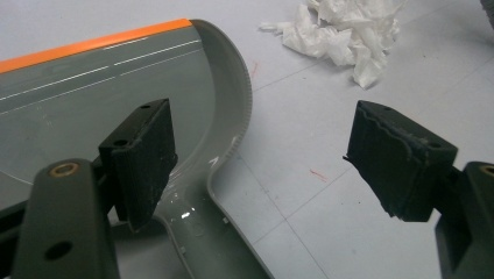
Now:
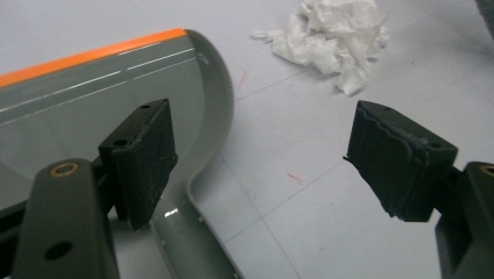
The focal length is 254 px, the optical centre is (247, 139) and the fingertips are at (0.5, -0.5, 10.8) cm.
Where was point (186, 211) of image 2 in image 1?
[207, 211]
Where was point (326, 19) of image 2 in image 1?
[339, 8]
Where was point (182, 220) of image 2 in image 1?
[201, 222]
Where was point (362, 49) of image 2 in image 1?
[377, 40]
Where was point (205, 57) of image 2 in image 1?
[213, 49]
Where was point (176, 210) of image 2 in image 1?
[193, 212]
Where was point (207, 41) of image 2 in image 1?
[218, 30]
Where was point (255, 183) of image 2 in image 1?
[275, 181]
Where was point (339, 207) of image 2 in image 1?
[367, 205]
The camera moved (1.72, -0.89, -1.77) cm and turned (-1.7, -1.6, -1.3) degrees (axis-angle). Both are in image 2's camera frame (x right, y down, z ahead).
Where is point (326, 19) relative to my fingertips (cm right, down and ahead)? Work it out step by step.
Match in image 1: (339, 8)
Lens distortion: small
Corrected for the turn = (339, 8) rotated by (1.7, 1.6, 1.3) degrees = (352, -1)
Parallax in x = 352 - 326 = 26 px
Pixels from centre = 352 - 247 = 105 px
Depth = (focal length × move right - pixels from centre × move ahead) / parallax = (254 × 1.72 - 105 × (-1.77)) / 26 = (436.88 - (-185.85)) / 26 = 622.73 / 26 = 24.0 cm
Right of the camera ≈ 7.6 cm
Down from the camera ≈ -11.5 cm
From the fingertips = (right, down, depth) - fingertips = (7.6, -11.5, 24.0) - (0.5, -0.5, 10.8) = (7.1, -11.0, 13.2) cm
Would closing now pinch that exact spot? no
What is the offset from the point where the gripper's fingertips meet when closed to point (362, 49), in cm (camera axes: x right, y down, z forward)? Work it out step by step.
Match in image 1: (377, 40)
Lens distortion: small
Corrected for the turn = (377, 40) rotated by (1.7, 1.6, 1.3) degrees = (390, 33)
Parallax in x = 390 - 362 = 28 px
Pixels from centre = 390 - 247 = 143 px
Depth = (focal length × move right - pixels from centre × move ahead) / parallax = (254 × 1.72 - 143 × (-1.77)) / 28 = (436.88 - (-253.11)) / 28 = 689.99 / 28 = 24.6 cm
Right of the camera ≈ 11.3 cm
Down from the camera ≈ -8.9 cm
From the fingertips = (right, down, depth) - fingertips = (11.3, -8.9, 24.6) - (0.5, -0.5, 10.8) = (10.8, -8.4, 13.8) cm
Would closing now pinch that exact spot? no
